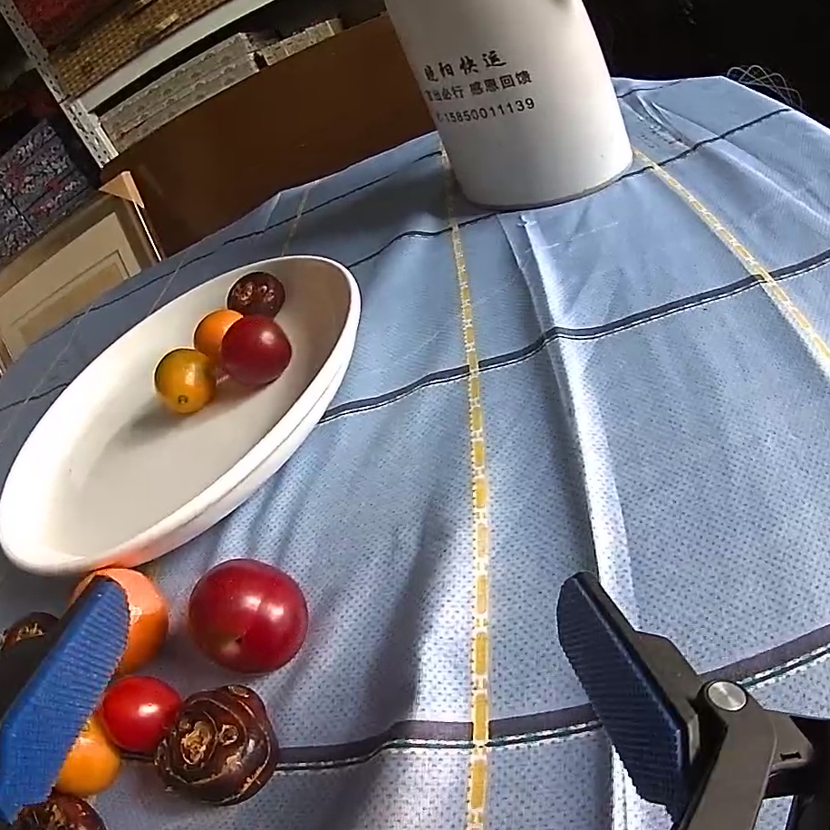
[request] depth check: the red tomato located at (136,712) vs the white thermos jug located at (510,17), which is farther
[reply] the white thermos jug
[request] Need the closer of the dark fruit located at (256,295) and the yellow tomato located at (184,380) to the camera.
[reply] the yellow tomato
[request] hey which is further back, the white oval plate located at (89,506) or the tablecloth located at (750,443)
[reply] the white oval plate
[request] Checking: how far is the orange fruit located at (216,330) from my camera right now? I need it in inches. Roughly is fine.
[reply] about 13 in
